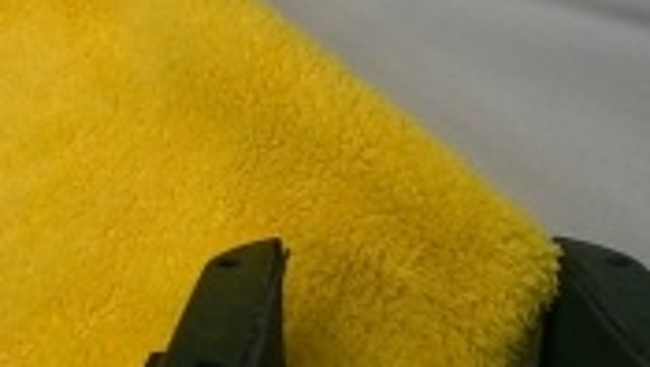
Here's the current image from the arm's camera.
(1) Which is the far one, the point at [339, 231] or the point at [261, 38]?
Solution: The more distant is the point at [261, 38].
(2) How far away does the point at [495, 235] sit from the point where this was shot in centimetres?
Solution: 9.4 centimetres, roughly.
(3) Is the point at [328, 302] at a shallower depth than the point at [87, 190]?
Solution: Yes.
